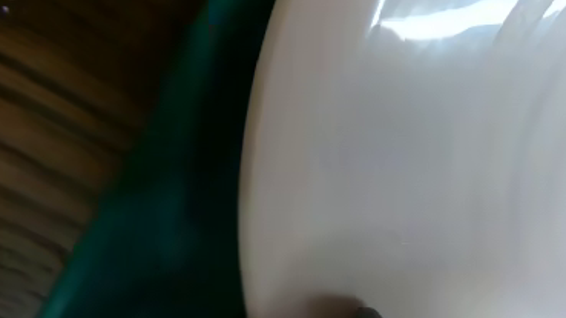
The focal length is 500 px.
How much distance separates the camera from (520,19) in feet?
0.281

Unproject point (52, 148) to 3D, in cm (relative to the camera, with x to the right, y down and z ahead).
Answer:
(-4.3, -0.2, 9.5)

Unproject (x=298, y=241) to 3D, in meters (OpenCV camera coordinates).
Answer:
(0.003, 0.014, 0.085)

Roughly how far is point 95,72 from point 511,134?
7.8 cm

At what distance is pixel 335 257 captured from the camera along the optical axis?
89mm

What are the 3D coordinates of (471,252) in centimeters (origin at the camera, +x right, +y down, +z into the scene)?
(3.8, 1.9, 9.7)

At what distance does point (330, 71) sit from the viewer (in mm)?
82

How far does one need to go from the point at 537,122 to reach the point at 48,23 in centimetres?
9.2

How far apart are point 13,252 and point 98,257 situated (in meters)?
0.017

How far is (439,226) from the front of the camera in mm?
94

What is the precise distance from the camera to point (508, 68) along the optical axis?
3.47 inches

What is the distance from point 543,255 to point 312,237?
0.051 meters

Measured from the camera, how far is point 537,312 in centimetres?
10.4

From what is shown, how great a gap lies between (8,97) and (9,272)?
0.109 ft

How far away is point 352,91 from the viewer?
8.4 centimetres

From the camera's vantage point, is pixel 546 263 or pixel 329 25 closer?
pixel 329 25

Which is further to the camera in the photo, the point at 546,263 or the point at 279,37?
the point at 546,263

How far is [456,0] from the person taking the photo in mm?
83

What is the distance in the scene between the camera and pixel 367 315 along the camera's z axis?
0.086 m
